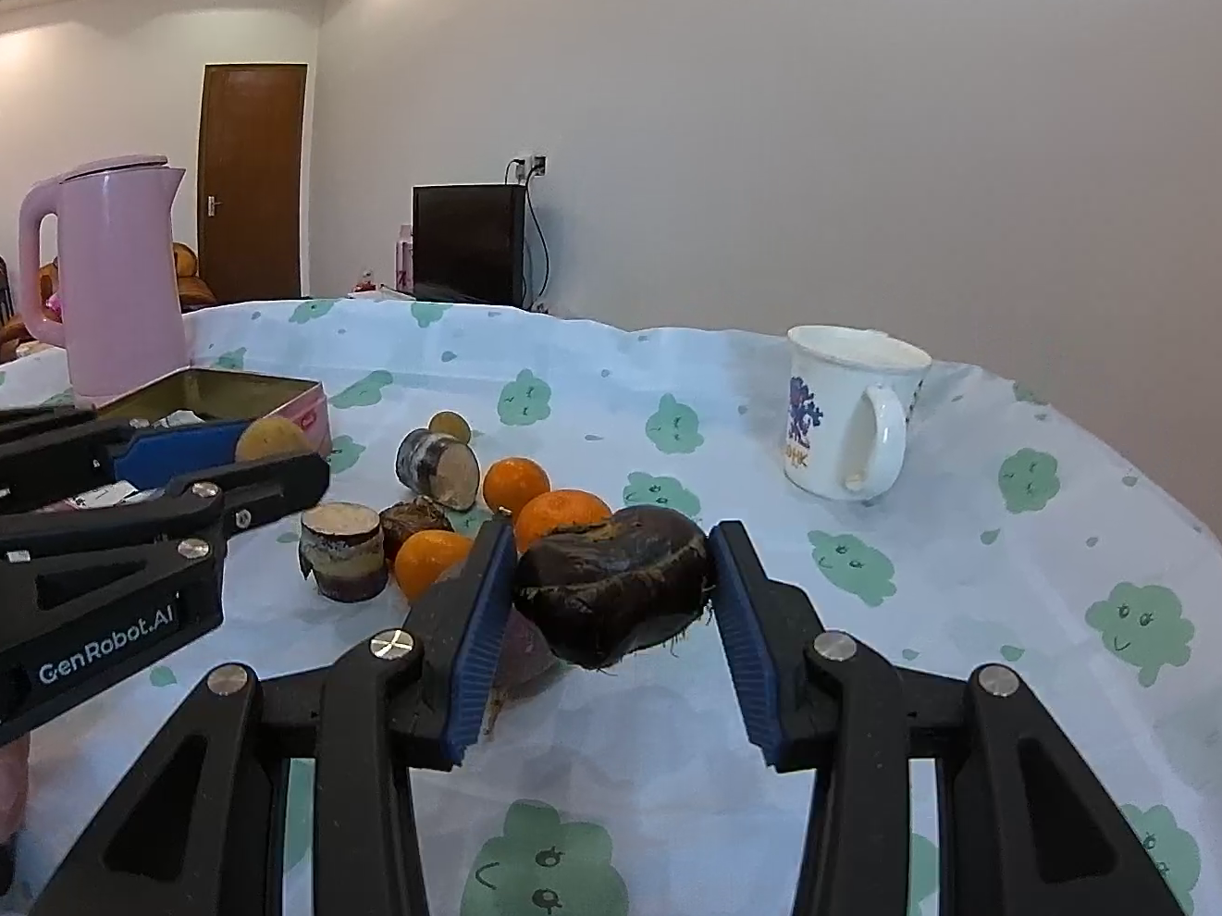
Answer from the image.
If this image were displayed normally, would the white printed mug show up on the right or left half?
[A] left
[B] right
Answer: B
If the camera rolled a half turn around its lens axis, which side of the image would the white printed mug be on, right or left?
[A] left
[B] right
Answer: A
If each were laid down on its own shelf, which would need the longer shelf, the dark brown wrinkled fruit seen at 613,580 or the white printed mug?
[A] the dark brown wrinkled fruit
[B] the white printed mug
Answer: B
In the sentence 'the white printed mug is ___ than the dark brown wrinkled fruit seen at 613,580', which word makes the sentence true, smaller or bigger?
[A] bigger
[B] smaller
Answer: A
